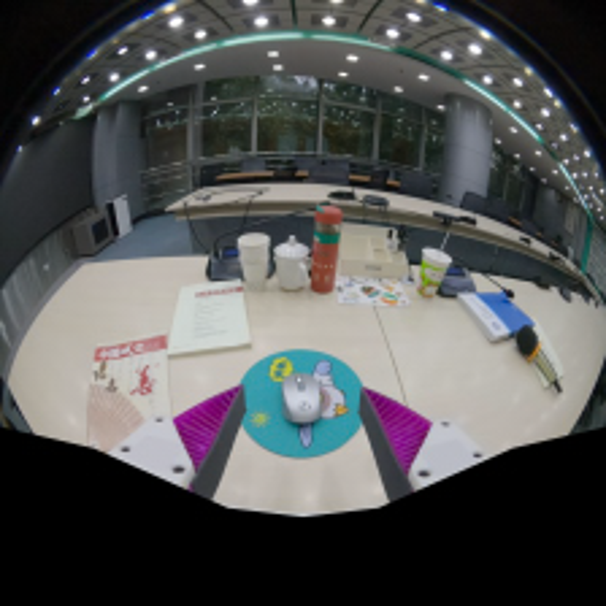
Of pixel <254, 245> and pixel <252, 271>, pixel <252, 271> is lower.
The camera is 35.7 centimetres above the table.
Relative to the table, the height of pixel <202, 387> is 0.0 centimetres.
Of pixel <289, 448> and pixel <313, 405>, pixel <313, 405> is higher.
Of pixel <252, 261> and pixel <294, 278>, pixel <252, 261> is higher.
